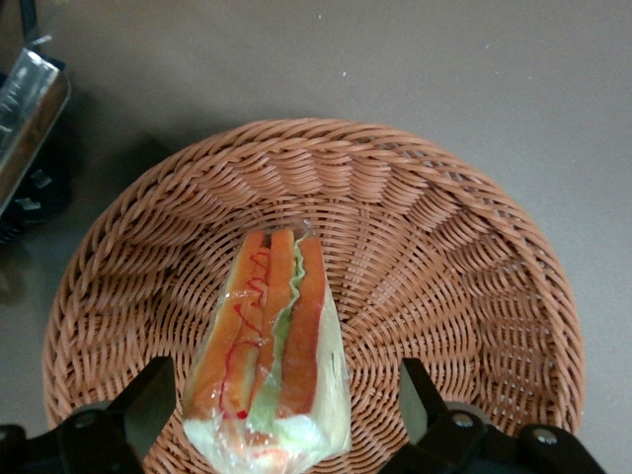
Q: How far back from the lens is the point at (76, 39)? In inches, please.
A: 9.1
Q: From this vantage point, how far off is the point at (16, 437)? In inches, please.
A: 4.0
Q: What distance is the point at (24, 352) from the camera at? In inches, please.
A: 10.3
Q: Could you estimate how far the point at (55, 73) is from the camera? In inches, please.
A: 6.3
